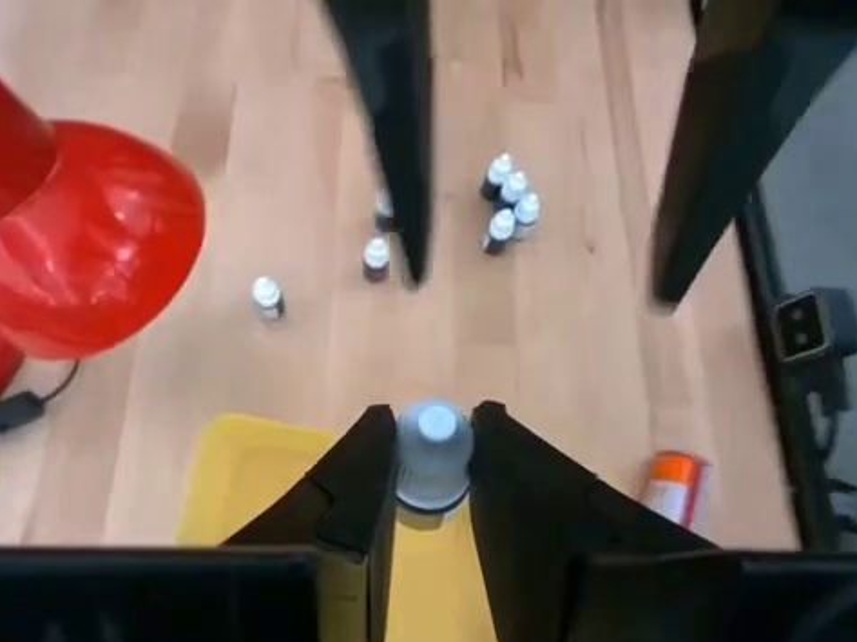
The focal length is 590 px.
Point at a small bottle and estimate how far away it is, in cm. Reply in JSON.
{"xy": [433, 447], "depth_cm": 9.8}
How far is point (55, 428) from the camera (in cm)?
40.4
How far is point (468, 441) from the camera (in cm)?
10.0
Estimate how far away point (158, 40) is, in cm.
52.4
